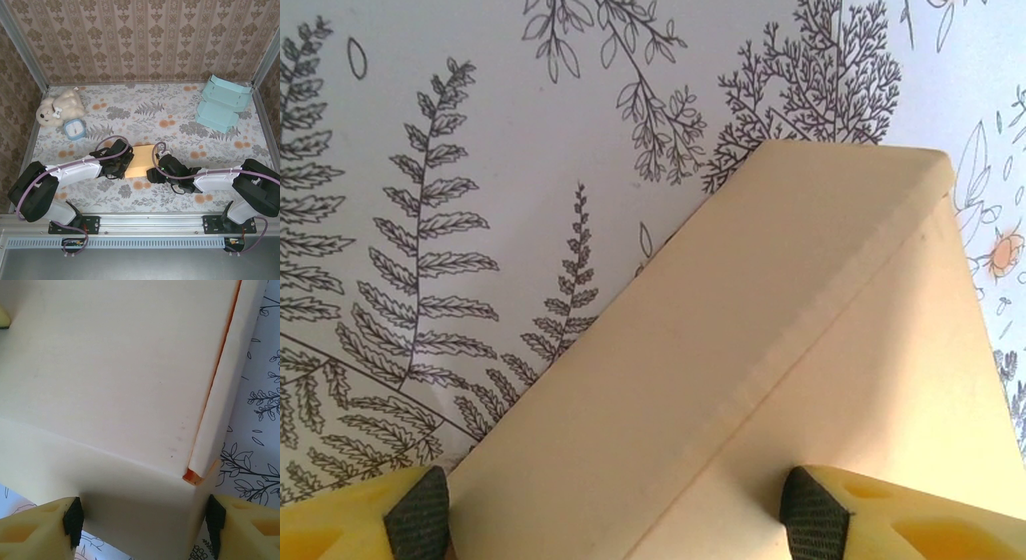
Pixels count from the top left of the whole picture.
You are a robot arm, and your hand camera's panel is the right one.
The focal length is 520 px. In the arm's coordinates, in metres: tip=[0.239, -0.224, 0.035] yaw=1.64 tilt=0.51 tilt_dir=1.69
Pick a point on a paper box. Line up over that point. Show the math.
Paper box: at (706, 420)
Going straight down, the gripper lands at: (614, 489)
Gap right in the image ~ 0.008 m
Gap up in the image ~ 0.023 m
Image right, in the arm's axes = (cos(yaw), sin(yaw)) = (cos(1.64), sin(1.64)) = (-0.069, 0.998)
Image up, in the arm's axes = (-sin(yaw), cos(yaw)) = (-0.998, -0.069)
Move = gap right * image right + gap up * image up = 0.008 * (-0.069, 0.998) + 0.023 * (-0.998, -0.069) = (-0.024, 0.006) m
Target = tip + move = (0.239, -0.224) + (-0.024, 0.006) = (0.215, -0.218) m
Distance to move = sqrt((-0.024)**2 + 0.006**2) = 0.025 m
Already lined up (within 0.02 m)? 0.025 >= 0.02, so no
